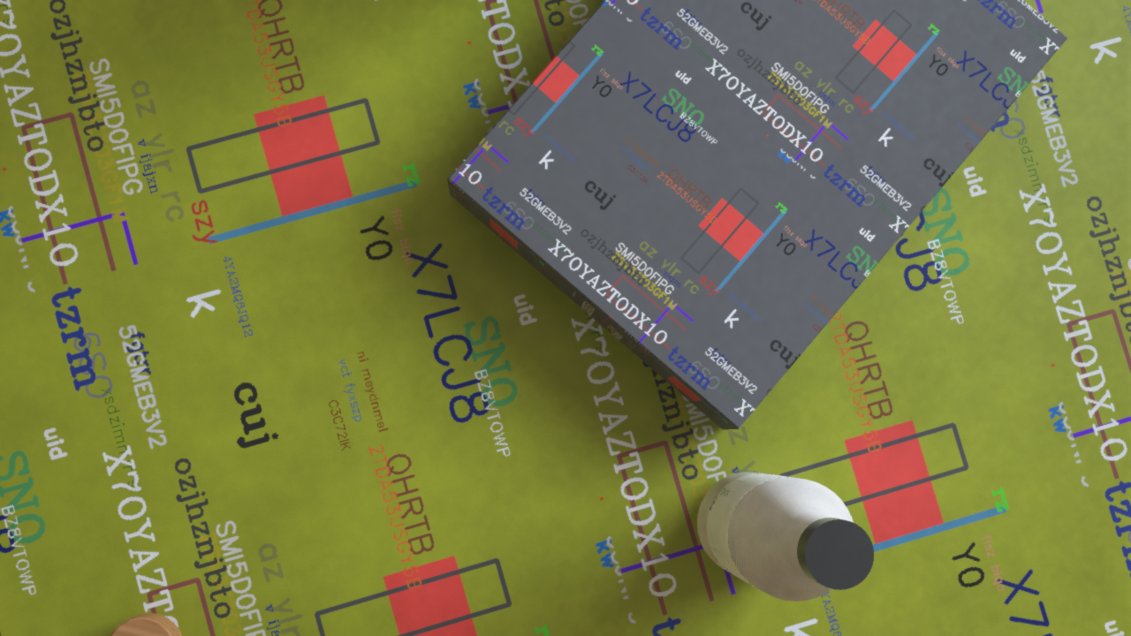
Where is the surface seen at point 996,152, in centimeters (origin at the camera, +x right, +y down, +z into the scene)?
(25.9, -10.0, 89.4)

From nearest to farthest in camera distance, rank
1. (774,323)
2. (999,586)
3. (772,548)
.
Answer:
(772,548)
(774,323)
(999,586)

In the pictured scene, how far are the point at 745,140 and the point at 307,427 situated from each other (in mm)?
300

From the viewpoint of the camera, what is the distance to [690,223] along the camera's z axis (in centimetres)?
82.2

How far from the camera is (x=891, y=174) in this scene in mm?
830

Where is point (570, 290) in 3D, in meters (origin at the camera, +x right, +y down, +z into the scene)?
(0.003, -0.016, 0.839)

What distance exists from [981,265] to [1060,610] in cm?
20.8

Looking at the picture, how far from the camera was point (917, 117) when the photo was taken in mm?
833

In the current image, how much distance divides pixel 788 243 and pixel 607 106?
0.413 ft

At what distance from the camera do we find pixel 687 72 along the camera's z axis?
82.9cm

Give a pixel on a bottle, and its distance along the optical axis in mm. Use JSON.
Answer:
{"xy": [783, 535], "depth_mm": 686}

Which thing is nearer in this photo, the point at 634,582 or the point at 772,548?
the point at 772,548

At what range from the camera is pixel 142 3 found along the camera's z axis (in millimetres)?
876

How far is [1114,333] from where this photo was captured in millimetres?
888

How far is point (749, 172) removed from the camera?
82.6 centimetres

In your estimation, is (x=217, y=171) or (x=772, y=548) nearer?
(x=772, y=548)

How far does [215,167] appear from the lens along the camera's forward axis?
87.0cm

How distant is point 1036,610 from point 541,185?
0.383 m
